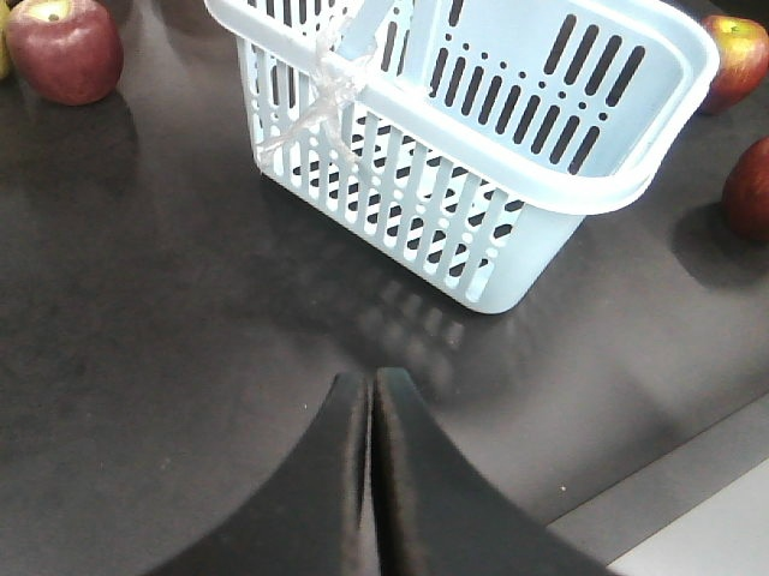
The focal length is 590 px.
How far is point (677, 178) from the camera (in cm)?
50.8
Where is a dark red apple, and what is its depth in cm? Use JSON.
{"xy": [746, 186], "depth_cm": 44.7}
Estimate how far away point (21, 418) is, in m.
0.321
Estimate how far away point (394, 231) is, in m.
0.409
